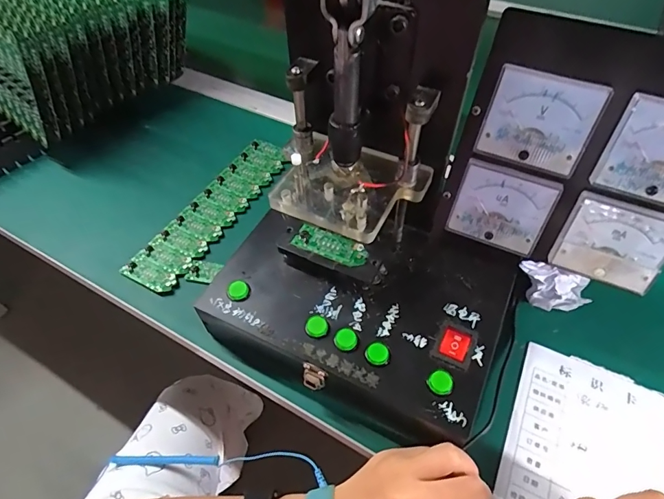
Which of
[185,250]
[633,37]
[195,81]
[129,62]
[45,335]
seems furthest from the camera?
[45,335]

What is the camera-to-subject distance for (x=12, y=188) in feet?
1.55

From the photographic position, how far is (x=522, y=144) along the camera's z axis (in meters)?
0.28

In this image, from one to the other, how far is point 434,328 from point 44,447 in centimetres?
96.5

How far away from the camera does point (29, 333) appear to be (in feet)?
3.84

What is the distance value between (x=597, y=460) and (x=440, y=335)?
0.468 feet

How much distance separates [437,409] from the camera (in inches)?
10.75

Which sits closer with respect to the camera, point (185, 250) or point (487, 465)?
point (487, 465)

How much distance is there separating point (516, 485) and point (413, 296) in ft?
0.48

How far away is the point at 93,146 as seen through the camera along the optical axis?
499 millimetres

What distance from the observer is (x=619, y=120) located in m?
0.26

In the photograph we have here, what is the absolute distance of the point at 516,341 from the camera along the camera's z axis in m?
0.35

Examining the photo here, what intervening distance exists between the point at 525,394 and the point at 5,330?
52.33 inches

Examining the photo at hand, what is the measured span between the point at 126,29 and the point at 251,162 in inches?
8.24

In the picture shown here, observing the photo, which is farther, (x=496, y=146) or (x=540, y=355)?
(x=540, y=355)

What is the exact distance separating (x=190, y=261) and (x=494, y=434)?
0.995 ft

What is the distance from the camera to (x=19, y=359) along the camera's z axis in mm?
1063

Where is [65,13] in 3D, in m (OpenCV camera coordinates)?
(-0.280, -0.248, 0.434)

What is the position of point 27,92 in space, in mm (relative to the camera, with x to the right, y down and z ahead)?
(-315, -162, 426)

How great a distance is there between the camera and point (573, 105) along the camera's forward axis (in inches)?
10.27

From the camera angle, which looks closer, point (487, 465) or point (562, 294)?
point (487, 465)

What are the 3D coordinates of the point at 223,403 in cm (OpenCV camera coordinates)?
(-16.7, 23.8, 64.1)

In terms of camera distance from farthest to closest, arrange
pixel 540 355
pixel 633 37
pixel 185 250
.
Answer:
pixel 185 250 → pixel 540 355 → pixel 633 37
